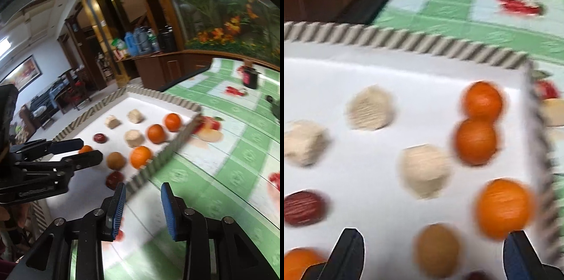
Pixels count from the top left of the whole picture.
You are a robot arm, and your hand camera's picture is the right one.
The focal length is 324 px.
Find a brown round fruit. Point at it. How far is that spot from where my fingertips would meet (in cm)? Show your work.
Where the fingertips would meet: at (432, 245), depth ≈ 13.1 cm
Brown round fruit: at (436, 251), depth ≈ 15.0 cm
Ahead = object depth − fingertip depth = 15.0 − 13.1 = 1.9 cm
Right of the fingertips ≈ 0.2 cm
Down from the fingertips ≈ 0.8 cm
Straight-line distance = √(ahead² + right² + down²) = √(1.9² + 0.2² + 0.8²) = 2.1 cm
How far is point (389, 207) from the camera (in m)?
0.18
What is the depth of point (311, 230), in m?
0.17
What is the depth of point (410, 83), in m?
0.25
